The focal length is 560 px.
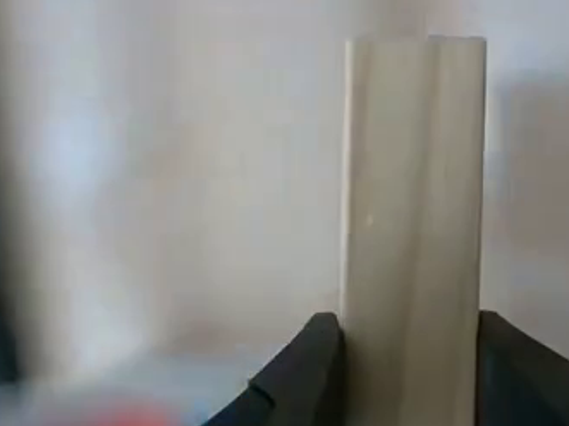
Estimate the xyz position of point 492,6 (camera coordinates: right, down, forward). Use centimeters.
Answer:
(5.7, -5.7, 15.0)

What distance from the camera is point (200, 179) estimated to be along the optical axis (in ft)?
0.699

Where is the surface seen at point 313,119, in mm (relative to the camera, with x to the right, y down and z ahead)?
(10, -30, 185)

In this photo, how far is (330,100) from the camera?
18.0cm

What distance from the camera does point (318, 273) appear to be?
7.68 inches

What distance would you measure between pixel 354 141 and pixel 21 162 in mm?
208

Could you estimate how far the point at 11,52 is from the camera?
0.816ft

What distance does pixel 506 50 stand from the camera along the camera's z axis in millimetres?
151

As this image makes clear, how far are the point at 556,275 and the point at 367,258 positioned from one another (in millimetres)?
91

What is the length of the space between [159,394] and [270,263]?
0.233ft

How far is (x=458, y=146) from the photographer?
0.091 m

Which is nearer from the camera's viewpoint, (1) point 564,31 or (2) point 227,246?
(1) point 564,31

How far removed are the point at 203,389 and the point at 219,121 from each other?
0.101 m

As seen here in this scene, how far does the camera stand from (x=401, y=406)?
9.0cm

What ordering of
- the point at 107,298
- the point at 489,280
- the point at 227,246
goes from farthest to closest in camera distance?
the point at 107,298 > the point at 227,246 > the point at 489,280

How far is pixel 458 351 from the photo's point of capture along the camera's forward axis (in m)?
0.089

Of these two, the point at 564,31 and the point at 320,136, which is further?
the point at 320,136

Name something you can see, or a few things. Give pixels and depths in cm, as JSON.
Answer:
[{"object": "long tan block", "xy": [415, 241], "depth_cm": 9.1}]
